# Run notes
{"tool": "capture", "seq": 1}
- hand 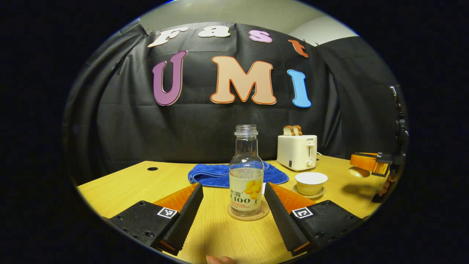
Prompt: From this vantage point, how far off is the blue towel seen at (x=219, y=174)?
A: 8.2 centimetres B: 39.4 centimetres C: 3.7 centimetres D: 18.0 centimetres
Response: B

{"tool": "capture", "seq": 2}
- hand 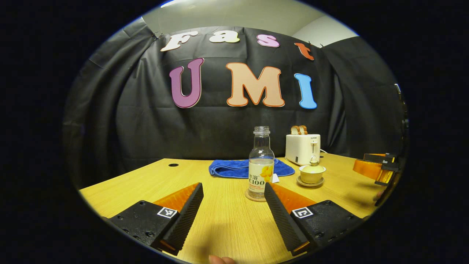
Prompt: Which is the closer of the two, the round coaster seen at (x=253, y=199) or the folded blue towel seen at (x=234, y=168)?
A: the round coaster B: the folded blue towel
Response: A

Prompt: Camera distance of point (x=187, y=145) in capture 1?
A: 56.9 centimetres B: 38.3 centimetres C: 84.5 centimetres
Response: A

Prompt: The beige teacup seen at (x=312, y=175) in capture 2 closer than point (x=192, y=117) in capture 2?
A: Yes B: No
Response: A

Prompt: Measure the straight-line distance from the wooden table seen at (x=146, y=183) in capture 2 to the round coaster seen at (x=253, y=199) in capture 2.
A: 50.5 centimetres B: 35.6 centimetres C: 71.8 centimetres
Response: B

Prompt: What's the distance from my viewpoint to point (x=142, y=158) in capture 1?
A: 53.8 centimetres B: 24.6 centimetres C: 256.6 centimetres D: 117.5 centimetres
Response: A

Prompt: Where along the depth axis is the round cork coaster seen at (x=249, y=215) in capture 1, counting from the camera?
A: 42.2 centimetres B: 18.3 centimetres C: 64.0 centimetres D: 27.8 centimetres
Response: B

